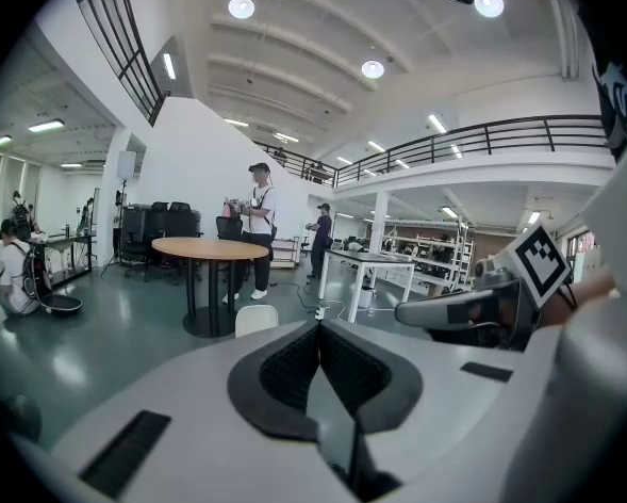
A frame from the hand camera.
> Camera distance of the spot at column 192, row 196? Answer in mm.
2567 mm
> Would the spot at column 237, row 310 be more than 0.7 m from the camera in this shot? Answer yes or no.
yes
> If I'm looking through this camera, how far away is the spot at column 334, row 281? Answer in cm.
316.6 cm
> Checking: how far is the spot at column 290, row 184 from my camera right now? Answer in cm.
356.9 cm
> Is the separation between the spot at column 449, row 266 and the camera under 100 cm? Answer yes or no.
no
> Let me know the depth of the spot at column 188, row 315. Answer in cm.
125.9 cm
